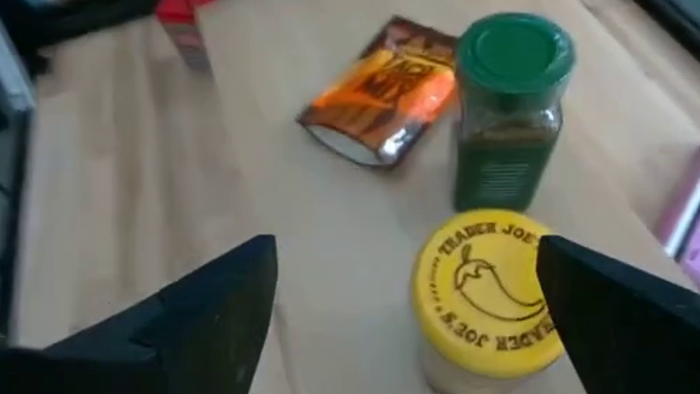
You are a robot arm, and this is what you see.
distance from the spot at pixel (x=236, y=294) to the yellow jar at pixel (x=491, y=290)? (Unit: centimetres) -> 7.6 cm
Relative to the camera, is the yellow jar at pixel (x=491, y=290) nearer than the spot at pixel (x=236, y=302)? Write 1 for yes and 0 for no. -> 0
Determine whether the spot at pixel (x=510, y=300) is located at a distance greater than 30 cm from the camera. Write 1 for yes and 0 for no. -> 0
